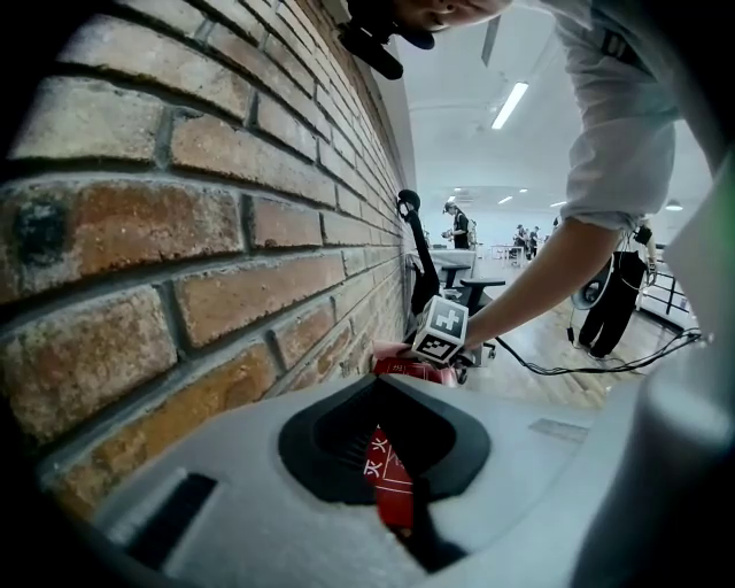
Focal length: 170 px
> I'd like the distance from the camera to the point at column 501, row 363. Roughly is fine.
About 103 cm.
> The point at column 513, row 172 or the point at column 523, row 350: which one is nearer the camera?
The point at column 523, row 350 is closer to the camera.
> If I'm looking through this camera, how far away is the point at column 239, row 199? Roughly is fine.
11 cm, roughly.
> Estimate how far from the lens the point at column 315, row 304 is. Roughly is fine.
It's about 21 cm away.
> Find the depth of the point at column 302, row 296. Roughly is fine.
I'd estimate 19 cm.
